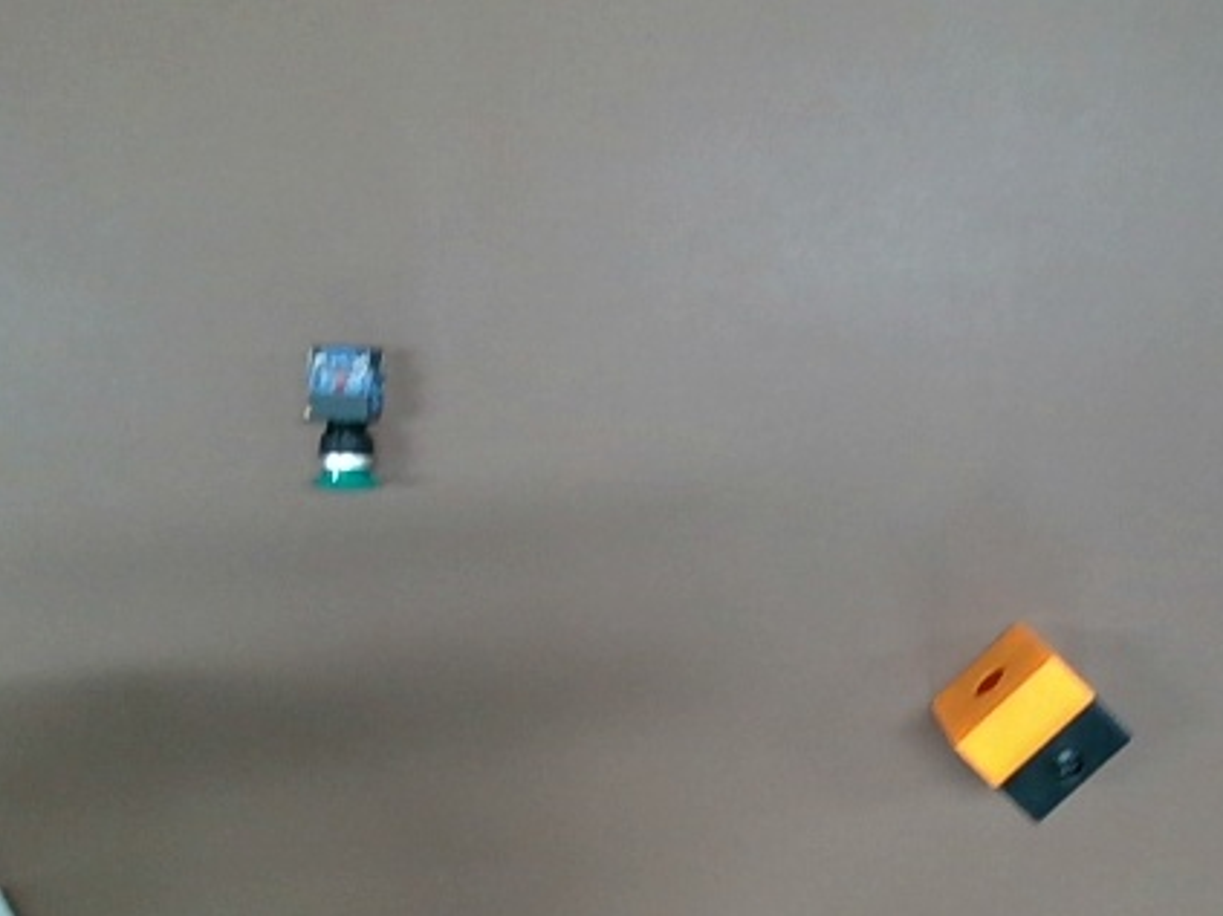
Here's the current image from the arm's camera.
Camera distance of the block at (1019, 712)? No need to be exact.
60 cm, roughly.
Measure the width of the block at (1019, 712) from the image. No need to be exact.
Somewhere near 9 cm.
